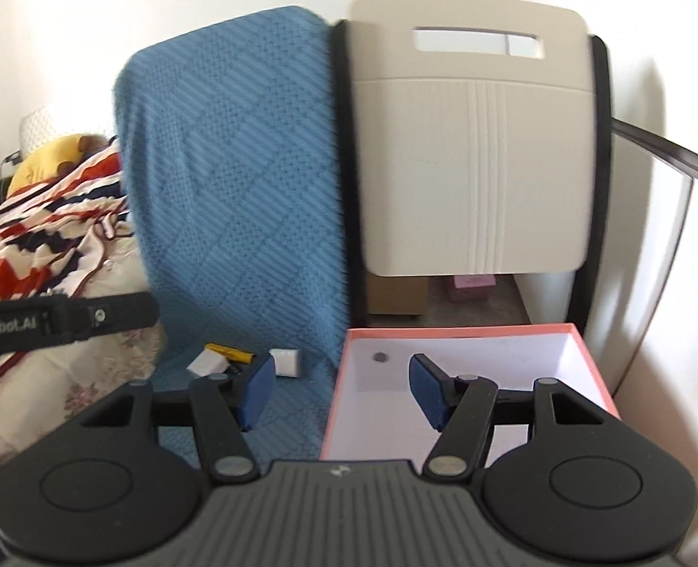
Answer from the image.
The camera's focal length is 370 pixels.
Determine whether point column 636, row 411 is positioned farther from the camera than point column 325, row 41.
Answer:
Yes.
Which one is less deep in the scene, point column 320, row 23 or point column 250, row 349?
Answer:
Point column 320, row 23.
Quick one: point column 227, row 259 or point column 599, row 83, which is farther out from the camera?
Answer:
Point column 227, row 259.
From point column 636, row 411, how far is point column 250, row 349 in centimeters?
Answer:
62.6 centimetres.
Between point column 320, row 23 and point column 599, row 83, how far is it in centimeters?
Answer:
31.2 centimetres.
